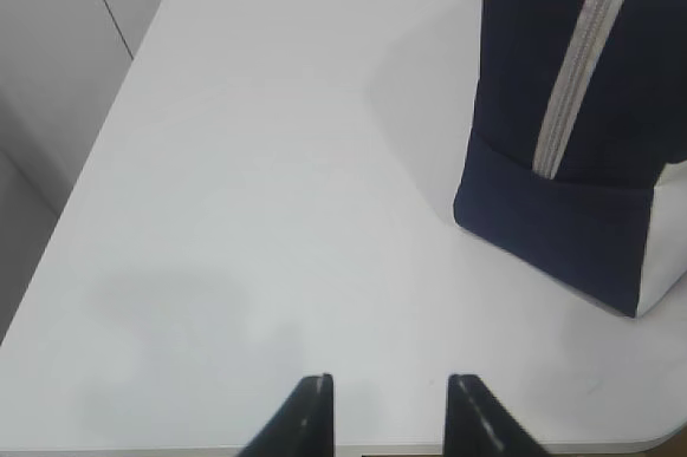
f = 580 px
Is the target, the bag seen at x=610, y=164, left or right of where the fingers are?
right

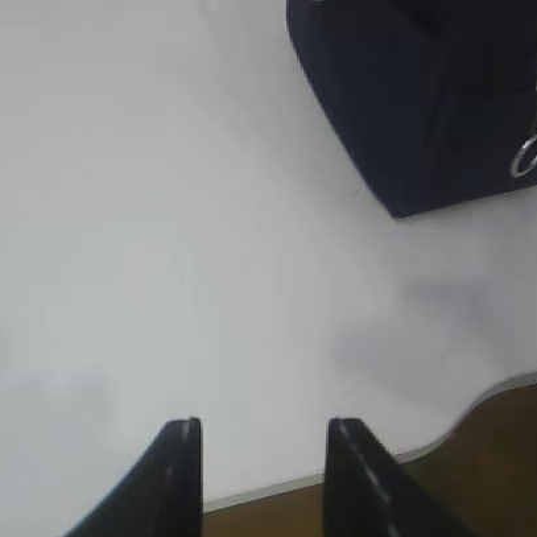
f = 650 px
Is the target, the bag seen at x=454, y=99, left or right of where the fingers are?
right

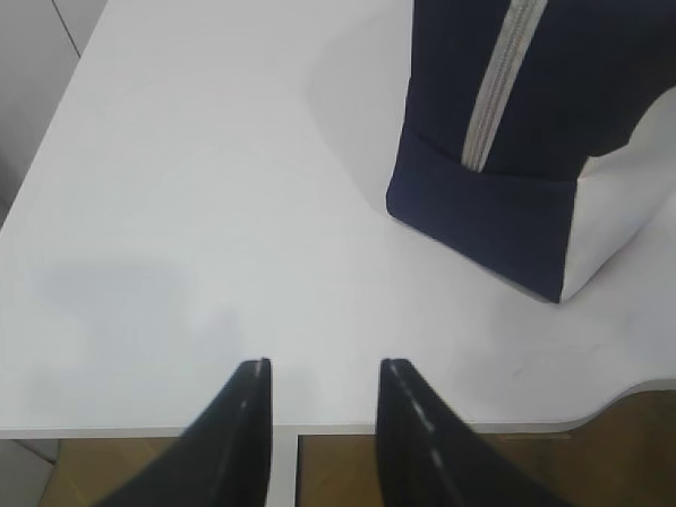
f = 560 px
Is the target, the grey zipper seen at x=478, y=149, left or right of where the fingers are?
right

